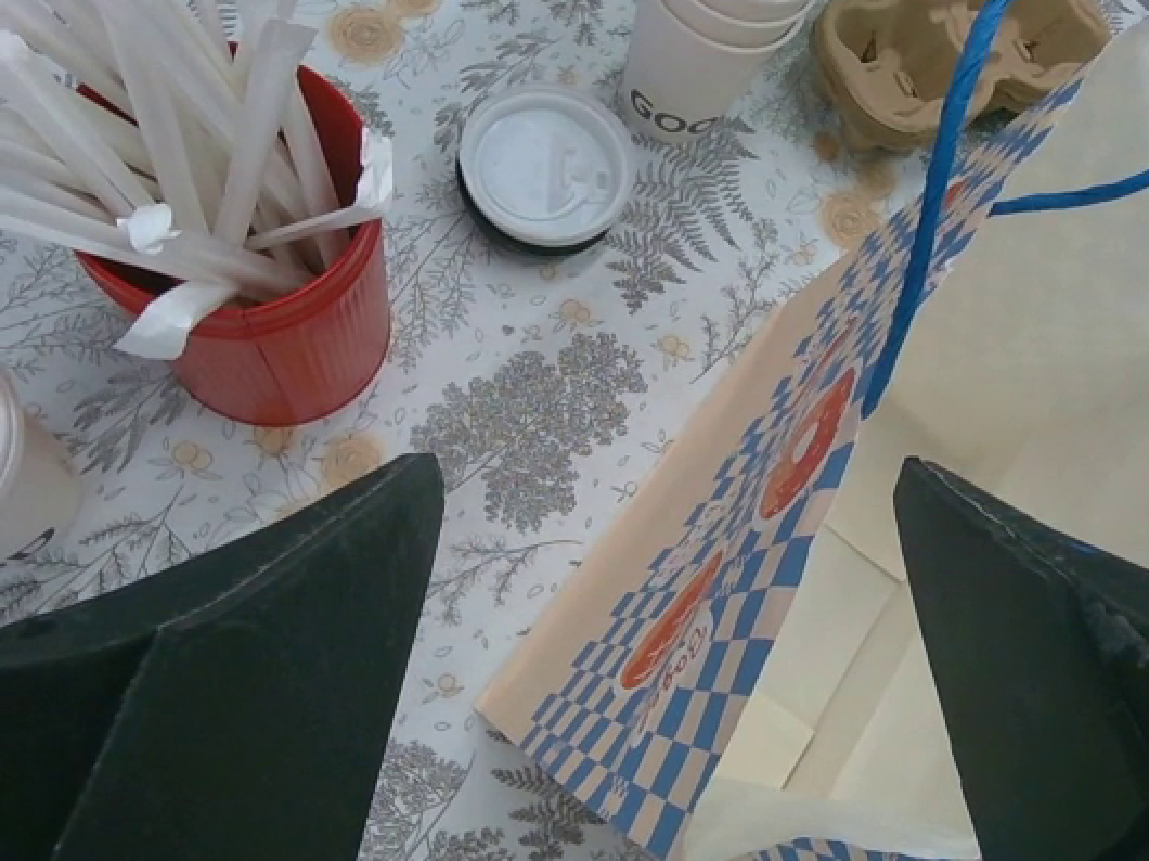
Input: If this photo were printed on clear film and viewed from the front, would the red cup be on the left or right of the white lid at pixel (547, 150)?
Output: left
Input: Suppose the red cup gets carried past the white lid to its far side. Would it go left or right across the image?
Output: right
